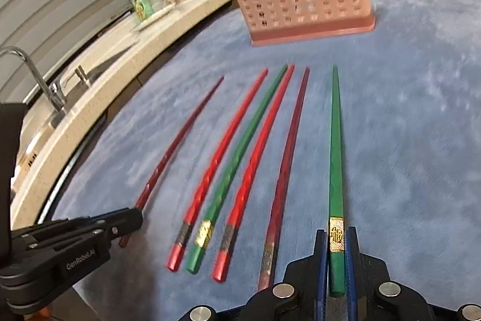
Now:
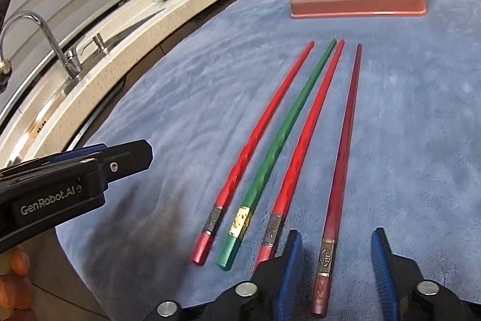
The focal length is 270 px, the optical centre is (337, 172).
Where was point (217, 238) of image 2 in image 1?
[187, 248]
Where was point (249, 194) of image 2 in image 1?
[210, 210]
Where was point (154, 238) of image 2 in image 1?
[138, 253]
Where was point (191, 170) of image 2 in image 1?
[166, 193]
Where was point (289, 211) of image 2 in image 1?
[241, 222]
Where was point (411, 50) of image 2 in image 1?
[354, 67]
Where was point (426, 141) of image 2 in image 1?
[357, 152]
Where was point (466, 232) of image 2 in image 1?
[390, 230]
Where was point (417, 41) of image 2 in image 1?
[360, 58]
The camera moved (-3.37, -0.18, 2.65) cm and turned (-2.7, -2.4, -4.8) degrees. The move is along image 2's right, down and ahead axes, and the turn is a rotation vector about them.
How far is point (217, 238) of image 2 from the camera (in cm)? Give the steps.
Match in image 1: (187, 248)
Lens distortion: too large to triangulate
Estimated depth: about 15.1 cm
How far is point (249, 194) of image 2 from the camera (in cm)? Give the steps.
Match in image 1: (210, 210)
Lens distortion: too large to triangulate
Estimated depth: about 16.0 cm
